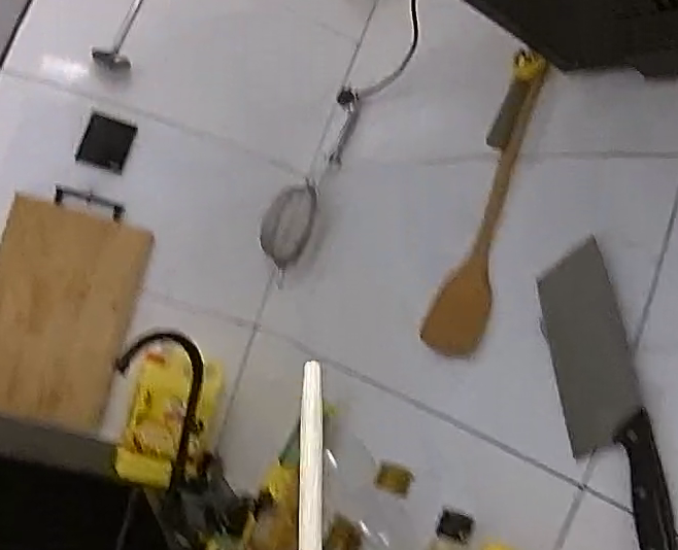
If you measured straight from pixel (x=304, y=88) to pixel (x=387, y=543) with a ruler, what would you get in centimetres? ~89.0 cm
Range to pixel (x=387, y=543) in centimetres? ~56.0 cm
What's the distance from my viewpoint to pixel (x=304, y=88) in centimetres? ~119.4 cm
